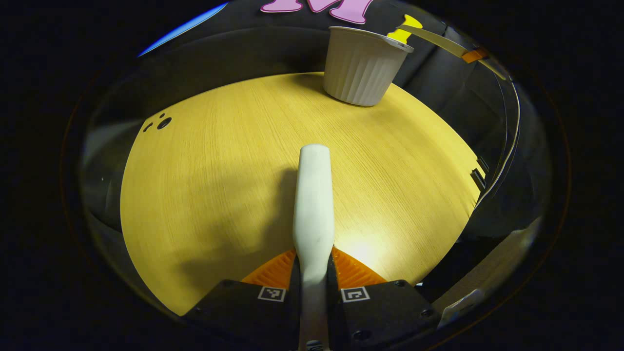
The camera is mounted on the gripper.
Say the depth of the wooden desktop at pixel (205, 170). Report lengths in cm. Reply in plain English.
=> Looking through the camera, the wooden desktop at pixel (205, 170) is about 20.0 cm away.
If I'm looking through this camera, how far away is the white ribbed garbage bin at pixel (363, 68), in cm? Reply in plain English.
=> The camera sees the white ribbed garbage bin at pixel (363, 68) at a depth of 23.8 cm.
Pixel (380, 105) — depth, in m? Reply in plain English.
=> The distance from the camera to pixel (380, 105) is 0.366 m.
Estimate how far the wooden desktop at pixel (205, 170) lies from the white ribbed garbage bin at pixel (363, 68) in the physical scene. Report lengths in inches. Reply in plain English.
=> The distance of the white ribbed garbage bin at pixel (363, 68) from the wooden desktop at pixel (205, 170) is about 14.6 in.
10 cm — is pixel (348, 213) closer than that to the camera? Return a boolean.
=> False
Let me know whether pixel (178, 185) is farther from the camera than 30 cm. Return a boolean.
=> False
